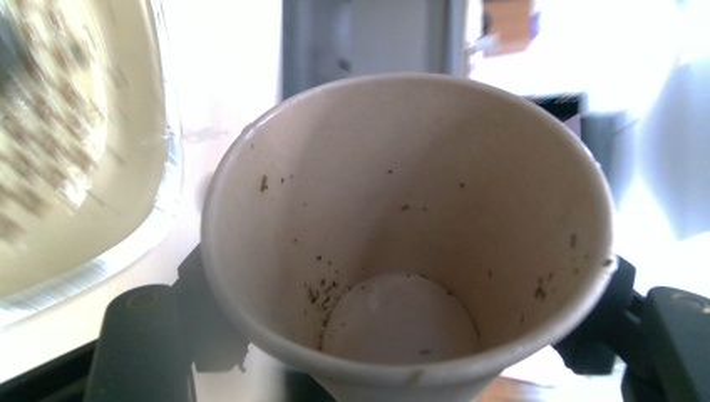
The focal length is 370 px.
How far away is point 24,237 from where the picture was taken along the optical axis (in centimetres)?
12.4

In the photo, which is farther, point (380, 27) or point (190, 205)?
point (380, 27)

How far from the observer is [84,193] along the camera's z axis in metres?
0.141

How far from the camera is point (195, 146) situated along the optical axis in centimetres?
31.8

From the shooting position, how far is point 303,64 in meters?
1.711

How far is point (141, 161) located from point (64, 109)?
0.105 ft

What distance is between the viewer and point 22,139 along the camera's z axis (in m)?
0.124

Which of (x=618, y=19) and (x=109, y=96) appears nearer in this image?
(x=109, y=96)

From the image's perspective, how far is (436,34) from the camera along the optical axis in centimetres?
147.9

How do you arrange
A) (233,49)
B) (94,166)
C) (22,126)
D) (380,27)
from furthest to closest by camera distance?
(380,27)
(233,49)
(94,166)
(22,126)

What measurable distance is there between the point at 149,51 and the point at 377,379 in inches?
6.07

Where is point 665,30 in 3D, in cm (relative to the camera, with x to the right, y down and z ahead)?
(147.4, -80.2, 171.3)

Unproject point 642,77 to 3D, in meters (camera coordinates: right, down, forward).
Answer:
(1.395, -0.594, 1.749)

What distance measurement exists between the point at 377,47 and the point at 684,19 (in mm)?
1443

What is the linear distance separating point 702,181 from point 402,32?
1.199 metres

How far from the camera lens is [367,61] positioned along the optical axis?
159.9 centimetres

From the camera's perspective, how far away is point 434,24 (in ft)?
4.857
